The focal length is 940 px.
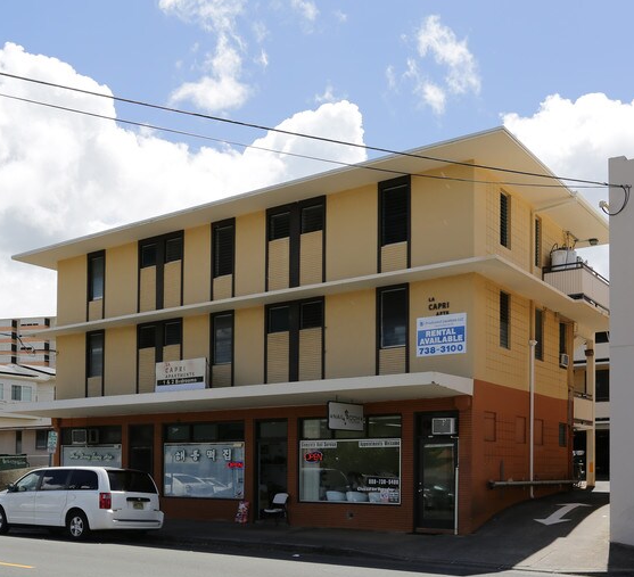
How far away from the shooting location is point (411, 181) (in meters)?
22.2

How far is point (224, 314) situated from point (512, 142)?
987 centimetres

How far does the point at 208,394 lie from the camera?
22724 millimetres

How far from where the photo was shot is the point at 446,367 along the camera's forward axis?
830 inches

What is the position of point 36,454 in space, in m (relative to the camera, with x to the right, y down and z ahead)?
(-15.57, 9.24, 52.09)

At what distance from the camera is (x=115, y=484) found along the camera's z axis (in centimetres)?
2037

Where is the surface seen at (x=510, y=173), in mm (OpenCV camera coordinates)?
(4594, -2729, 22183)

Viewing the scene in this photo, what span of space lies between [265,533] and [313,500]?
1.98 metres

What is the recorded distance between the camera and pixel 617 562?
15.8m

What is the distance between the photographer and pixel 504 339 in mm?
22717

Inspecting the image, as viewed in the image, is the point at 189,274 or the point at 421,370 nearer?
the point at 421,370

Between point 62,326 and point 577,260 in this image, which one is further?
point 62,326

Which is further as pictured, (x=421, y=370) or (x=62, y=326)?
(x=62, y=326)

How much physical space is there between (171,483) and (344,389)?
28.8ft

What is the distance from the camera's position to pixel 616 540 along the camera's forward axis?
17.2 meters

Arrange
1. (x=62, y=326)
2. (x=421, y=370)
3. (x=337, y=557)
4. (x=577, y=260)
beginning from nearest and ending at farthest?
1. (x=337, y=557)
2. (x=421, y=370)
3. (x=577, y=260)
4. (x=62, y=326)

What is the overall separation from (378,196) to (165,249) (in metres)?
7.90

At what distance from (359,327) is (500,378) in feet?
11.8

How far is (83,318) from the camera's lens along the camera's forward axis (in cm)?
2999

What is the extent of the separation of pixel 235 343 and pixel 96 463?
7.00 metres

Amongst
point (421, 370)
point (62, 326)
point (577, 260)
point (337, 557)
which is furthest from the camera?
point (62, 326)

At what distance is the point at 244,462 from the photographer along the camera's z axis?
24.7m

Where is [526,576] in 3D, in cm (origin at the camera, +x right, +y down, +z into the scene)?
(340, 468, 1511)
